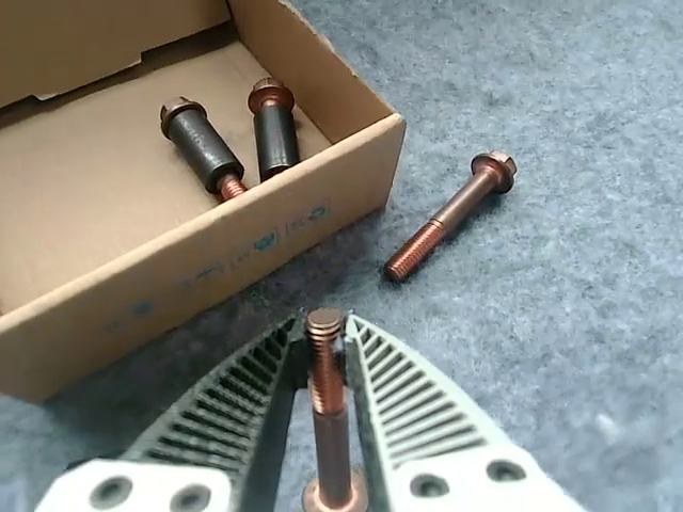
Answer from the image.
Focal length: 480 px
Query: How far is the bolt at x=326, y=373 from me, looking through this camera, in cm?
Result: 12.1
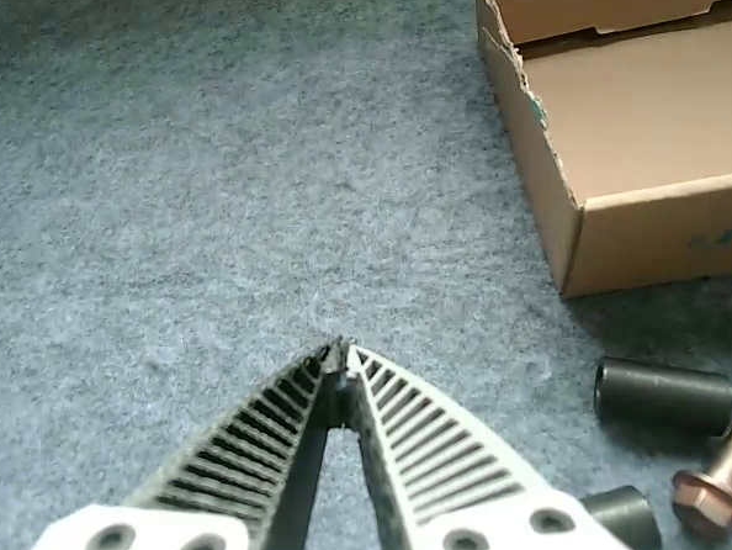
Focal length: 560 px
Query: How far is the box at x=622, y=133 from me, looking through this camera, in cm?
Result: 22.5
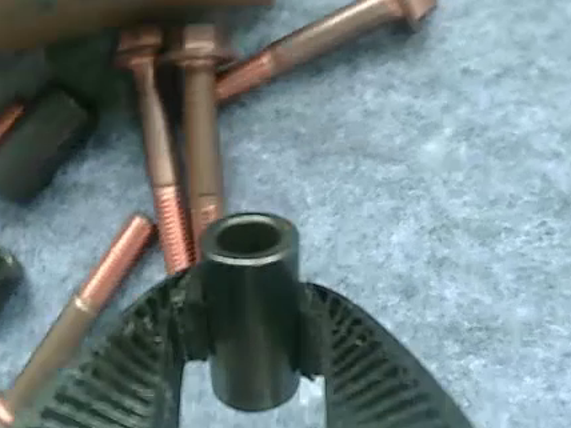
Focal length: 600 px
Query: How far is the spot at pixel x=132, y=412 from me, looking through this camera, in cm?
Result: 8.9
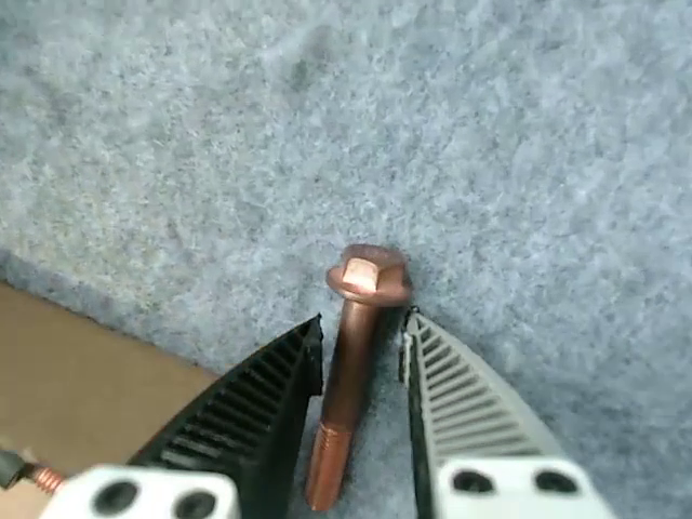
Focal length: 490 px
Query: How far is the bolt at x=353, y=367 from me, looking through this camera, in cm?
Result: 11.7
